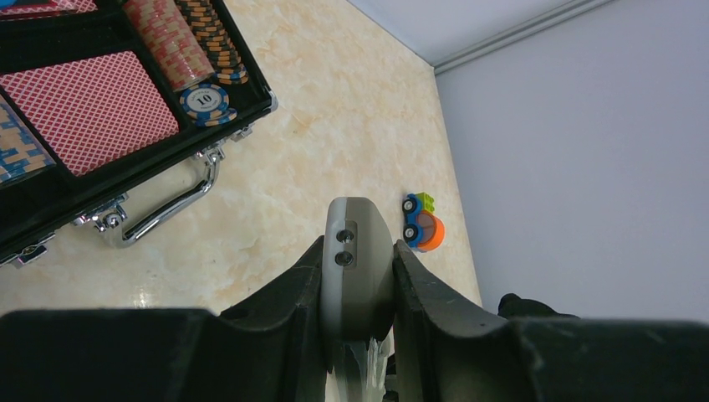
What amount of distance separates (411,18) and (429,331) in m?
0.79

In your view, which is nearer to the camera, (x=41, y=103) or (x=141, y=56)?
(x=41, y=103)

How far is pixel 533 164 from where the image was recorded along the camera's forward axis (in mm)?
851

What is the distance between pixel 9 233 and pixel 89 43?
14.4 centimetres

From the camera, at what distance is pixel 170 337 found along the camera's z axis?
0.107 feet

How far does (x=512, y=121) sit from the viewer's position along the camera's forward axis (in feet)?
2.88

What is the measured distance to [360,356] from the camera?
10.1 centimetres

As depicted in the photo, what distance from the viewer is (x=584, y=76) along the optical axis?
2.592 ft

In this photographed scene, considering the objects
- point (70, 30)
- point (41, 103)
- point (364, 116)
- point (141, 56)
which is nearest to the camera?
point (41, 103)

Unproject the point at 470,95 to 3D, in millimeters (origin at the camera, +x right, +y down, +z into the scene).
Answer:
(285, -273, 935)

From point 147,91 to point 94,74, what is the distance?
34 mm

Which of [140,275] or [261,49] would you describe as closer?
[140,275]

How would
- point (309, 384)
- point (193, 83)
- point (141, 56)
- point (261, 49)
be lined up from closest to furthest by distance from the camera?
point (309, 384) < point (141, 56) < point (193, 83) < point (261, 49)

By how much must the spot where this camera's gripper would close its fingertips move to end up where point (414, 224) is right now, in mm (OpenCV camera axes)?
(90, 20, 453)

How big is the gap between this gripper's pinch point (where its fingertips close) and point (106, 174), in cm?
19.1

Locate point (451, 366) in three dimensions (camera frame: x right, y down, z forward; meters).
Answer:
(0.013, 0.024, 0.052)

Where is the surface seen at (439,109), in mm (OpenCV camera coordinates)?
(196, -227, 896)

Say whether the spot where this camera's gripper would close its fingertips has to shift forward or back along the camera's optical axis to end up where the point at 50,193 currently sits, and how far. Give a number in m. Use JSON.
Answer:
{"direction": "forward", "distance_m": 0.057}

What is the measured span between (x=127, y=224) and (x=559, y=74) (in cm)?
89.1

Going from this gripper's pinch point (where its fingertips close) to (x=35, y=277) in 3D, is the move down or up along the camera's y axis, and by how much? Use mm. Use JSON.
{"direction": "down", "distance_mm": 27}

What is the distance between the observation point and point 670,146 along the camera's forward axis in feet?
2.33

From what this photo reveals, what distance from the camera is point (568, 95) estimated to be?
0.81 meters

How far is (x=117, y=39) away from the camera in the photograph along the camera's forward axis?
266 millimetres

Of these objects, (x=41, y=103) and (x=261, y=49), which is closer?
(x=41, y=103)

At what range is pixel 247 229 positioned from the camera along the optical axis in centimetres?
35.1

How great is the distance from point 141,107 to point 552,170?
2.709ft

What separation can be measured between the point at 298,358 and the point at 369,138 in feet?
1.75
